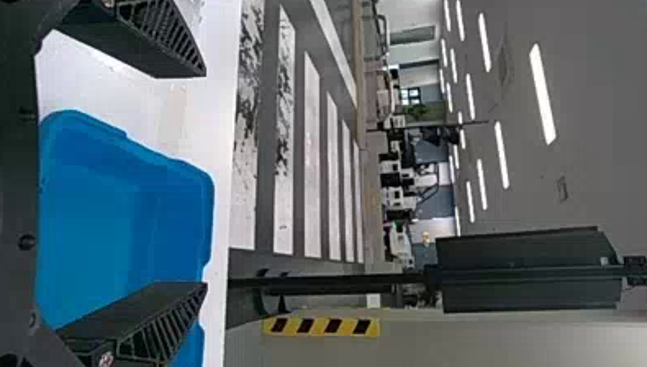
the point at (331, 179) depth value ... 4.7 meters
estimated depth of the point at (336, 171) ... 5.0 meters
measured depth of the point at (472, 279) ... 1.4 meters
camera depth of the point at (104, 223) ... 0.4 meters
